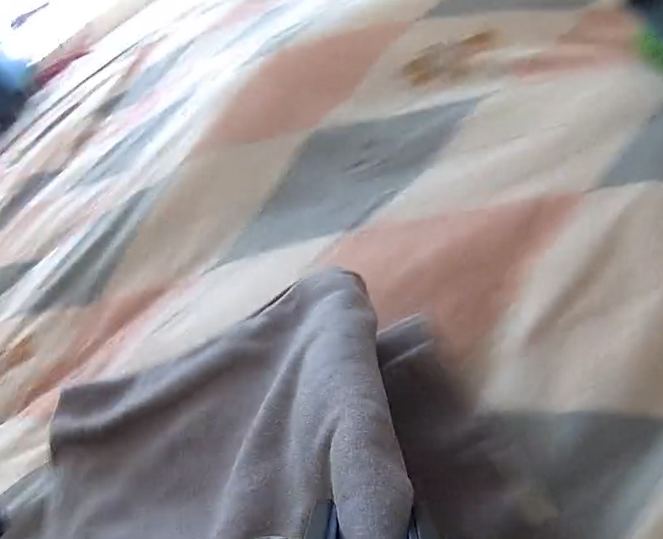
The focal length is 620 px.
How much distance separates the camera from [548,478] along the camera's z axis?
0.22 metres

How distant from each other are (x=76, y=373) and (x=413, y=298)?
0.30m

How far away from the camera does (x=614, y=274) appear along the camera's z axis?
26.5cm

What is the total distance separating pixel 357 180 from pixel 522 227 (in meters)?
0.14

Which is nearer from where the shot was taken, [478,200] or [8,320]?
[478,200]

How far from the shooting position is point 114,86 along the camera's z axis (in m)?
1.06

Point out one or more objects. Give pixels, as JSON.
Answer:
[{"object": "garment", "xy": [297, 411]}]

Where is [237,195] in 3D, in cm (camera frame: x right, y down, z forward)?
(-7.2, -5.9, 49.0)

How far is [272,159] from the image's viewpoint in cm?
49.0

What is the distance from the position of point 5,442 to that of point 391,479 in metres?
0.43

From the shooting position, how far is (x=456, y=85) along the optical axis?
44.0cm

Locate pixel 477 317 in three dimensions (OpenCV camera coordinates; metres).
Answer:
(0.068, 0.022, 0.289)

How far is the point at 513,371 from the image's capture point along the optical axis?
26.1cm

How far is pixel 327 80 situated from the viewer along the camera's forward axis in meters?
0.51

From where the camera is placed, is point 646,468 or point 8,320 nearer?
point 646,468

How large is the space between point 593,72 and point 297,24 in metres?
0.35

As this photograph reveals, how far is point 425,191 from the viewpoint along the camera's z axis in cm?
37.3
